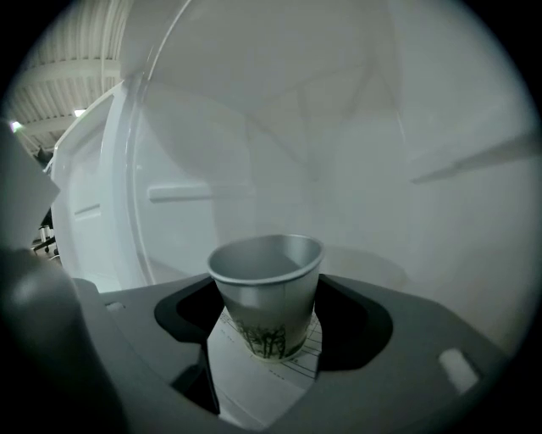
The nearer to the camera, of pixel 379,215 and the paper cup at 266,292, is the paper cup at 266,292.
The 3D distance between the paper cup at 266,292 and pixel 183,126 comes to fifty-five centimetres.
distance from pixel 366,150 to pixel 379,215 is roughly sixteen centimetres
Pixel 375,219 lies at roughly twenty-six centimetres from the camera.
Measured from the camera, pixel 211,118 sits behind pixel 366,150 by fifteen centimetres.
